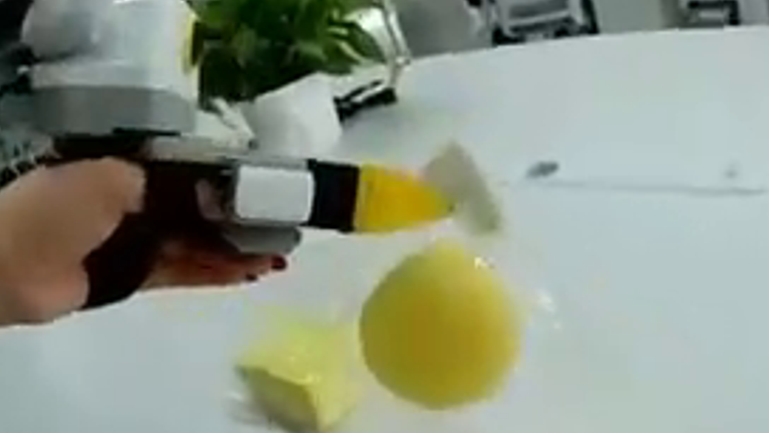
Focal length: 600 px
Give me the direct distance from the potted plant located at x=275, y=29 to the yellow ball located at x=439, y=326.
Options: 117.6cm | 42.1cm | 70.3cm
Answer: 70.3cm
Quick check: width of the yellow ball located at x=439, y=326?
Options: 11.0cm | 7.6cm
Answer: 7.6cm
